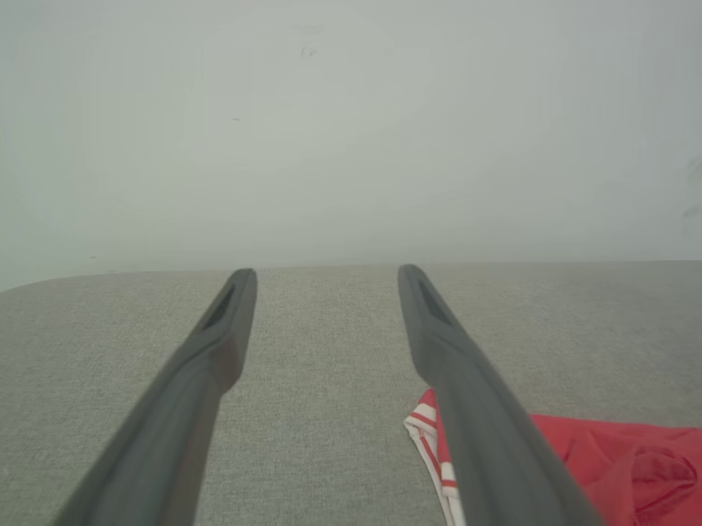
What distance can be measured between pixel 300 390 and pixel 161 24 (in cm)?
50.0

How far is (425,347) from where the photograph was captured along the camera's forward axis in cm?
8.4

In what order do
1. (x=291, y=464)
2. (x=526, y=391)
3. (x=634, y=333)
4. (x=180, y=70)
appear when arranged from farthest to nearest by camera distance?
(x=180, y=70) → (x=634, y=333) → (x=526, y=391) → (x=291, y=464)

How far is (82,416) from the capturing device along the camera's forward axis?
0.828ft

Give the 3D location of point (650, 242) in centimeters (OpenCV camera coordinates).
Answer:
(60.4, -4.2, 71.7)

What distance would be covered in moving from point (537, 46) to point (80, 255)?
2.674 ft

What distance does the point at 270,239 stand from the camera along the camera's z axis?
0.626m

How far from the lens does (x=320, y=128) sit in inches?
21.41

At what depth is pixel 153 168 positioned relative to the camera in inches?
21.58

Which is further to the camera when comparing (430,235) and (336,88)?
(430,235)

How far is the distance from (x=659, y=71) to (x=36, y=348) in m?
0.906

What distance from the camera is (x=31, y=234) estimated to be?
22.98 inches

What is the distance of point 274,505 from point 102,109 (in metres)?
0.562

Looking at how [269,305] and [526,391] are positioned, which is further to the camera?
[269,305]

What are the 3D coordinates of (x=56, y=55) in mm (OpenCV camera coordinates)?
(-403, -285, 459)

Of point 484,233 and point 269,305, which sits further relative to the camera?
point 484,233

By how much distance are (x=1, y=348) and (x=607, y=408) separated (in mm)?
521

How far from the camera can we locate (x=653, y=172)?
641 millimetres

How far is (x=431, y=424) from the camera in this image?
0.253m

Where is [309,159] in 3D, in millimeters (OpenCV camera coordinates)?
(-66, -165, 565)

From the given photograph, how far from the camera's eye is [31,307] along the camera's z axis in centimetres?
37.9

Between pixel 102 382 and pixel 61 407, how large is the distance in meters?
0.030

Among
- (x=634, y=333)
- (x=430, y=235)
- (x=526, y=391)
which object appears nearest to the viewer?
(x=526, y=391)
